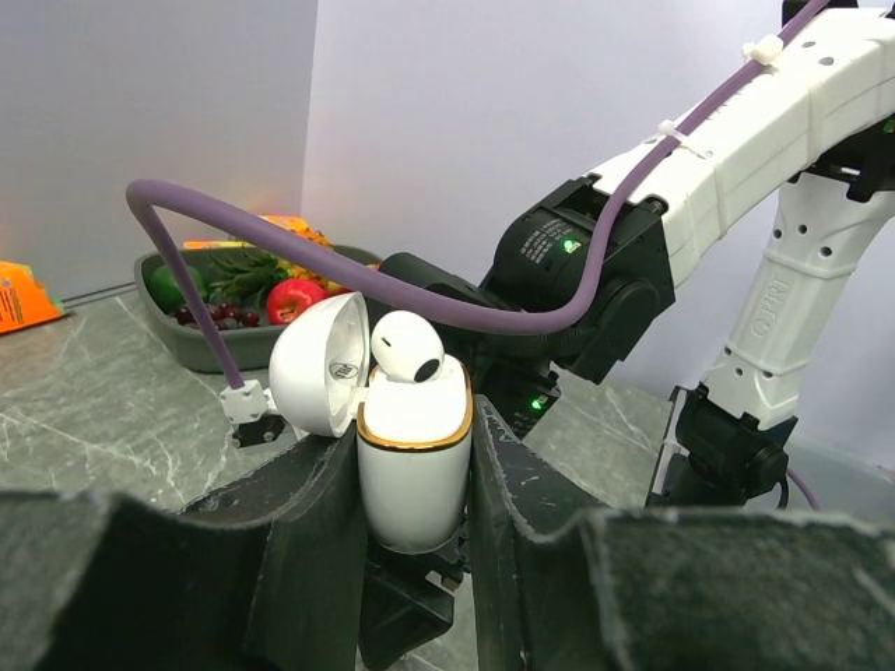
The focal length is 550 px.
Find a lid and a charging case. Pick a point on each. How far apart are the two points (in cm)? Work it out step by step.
Lid: at (322, 352), depth ≈ 9.6 cm
Charging case: at (414, 427), depth ≈ 9.9 cm
Difference in the image plane ≈ 2.1 cm
Depth difference = 9.9 − 9.6 = 0.3 cm
Distance = √(difference in the image plane² + depth difference²) = √(2.1² + 0.3²) = 2.1 cm
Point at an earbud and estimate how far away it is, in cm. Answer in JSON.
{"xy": [409, 350], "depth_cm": 11.4}
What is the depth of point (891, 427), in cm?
69.1
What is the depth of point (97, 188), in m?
0.706
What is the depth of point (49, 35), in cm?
59.6
